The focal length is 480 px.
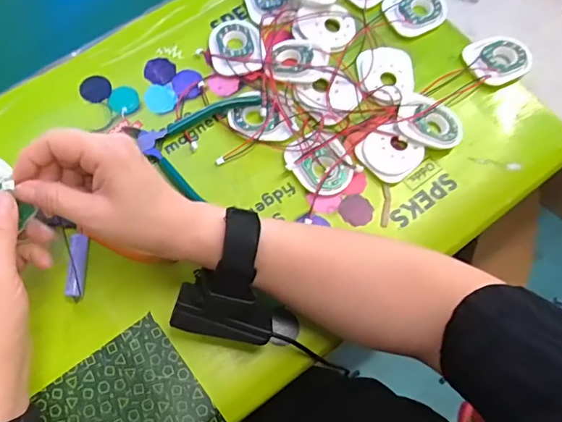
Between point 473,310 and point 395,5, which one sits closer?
point 473,310

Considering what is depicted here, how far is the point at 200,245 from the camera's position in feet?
1.003

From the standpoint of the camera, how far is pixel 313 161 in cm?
41.7

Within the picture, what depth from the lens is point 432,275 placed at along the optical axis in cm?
33.0

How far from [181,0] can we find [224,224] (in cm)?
27.2

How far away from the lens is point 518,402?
280mm

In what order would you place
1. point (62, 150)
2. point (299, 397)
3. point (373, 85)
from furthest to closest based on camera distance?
point (299, 397), point (373, 85), point (62, 150)

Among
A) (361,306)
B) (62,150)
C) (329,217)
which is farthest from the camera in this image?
(329,217)

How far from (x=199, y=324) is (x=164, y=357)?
45 mm

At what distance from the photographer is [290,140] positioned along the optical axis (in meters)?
0.423

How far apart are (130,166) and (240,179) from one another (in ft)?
0.445

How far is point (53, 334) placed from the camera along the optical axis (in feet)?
1.116

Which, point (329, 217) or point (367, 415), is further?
point (367, 415)

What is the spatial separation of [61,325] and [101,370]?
0.156 feet

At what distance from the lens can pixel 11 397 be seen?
25.8 cm

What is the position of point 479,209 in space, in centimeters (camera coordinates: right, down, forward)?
(16.4, 0.1, 43.7)

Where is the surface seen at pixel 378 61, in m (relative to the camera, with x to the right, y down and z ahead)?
(0.084, -0.132, 0.459)

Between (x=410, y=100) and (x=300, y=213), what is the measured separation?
0.142m

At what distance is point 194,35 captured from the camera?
0.456 metres

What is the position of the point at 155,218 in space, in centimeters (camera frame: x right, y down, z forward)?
(-7.9, 0.5, 29.3)

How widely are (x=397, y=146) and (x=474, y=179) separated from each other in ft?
0.221

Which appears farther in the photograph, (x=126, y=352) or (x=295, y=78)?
(x=295, y=78)

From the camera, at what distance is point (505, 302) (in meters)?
0.323
